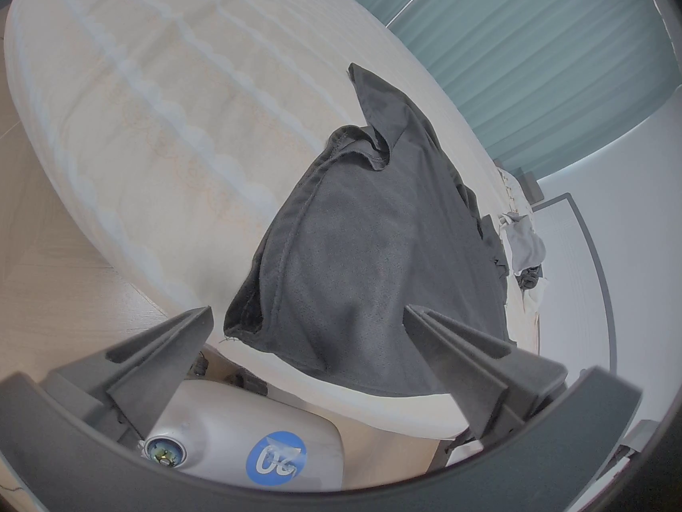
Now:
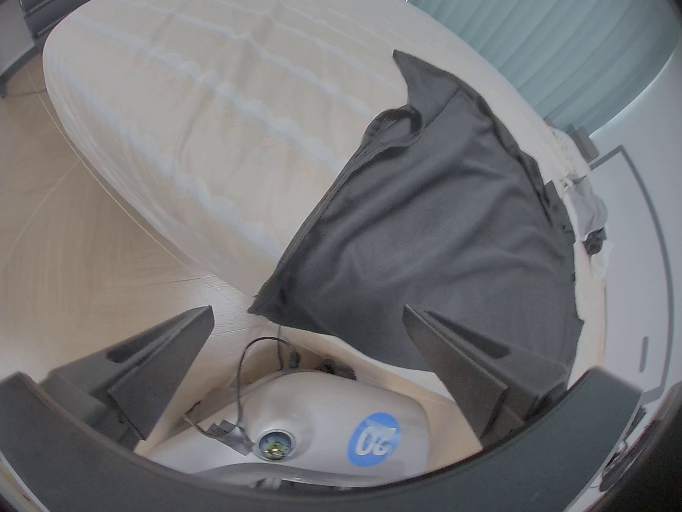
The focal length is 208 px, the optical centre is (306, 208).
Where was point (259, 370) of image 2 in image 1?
hidden
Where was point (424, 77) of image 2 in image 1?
[364, 89]
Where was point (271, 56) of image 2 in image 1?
[193, 39]
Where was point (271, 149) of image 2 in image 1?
[143, 132]
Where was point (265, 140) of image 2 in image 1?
[141, 123]
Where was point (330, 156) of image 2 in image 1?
[207, 148]
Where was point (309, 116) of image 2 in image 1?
[201, 104]
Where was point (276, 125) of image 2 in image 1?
[159, 108]
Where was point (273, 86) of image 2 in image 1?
[177, 68]
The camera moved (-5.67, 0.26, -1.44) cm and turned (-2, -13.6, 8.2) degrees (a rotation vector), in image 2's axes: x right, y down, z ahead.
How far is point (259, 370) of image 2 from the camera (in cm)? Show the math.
In image 1: hidden, so can't triangulate
Depth by eye ≈ 40.2 cm
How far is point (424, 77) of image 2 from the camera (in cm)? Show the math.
In image 1: (364, 89)
Lens distortion: too large to triangulate
Depth by eye ≈ 24.3 cm
